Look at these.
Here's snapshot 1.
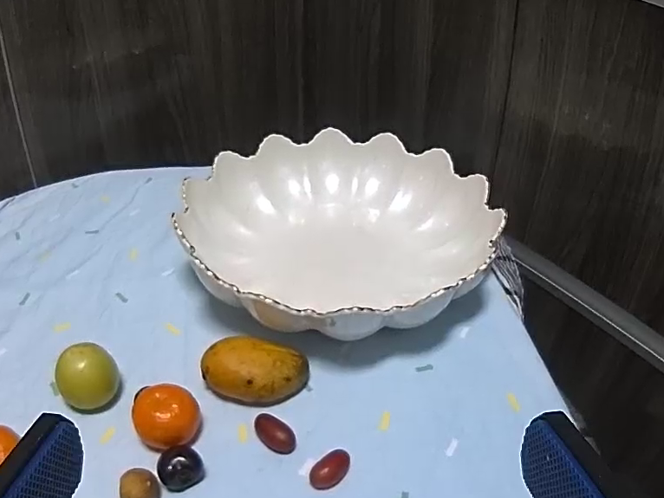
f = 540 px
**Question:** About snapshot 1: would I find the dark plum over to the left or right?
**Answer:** Left.

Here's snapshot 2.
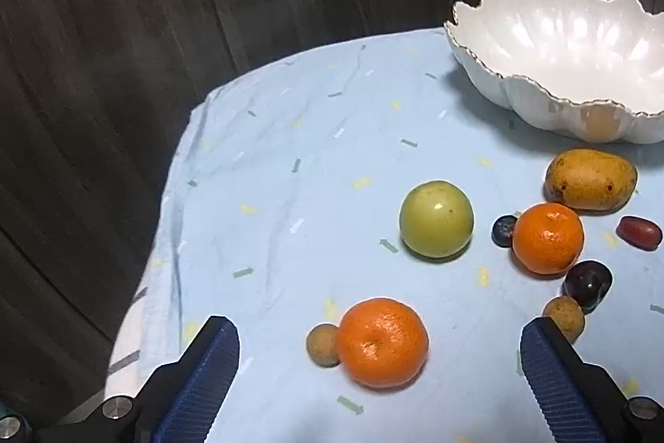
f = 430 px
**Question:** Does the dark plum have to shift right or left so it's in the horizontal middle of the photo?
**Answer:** Left.

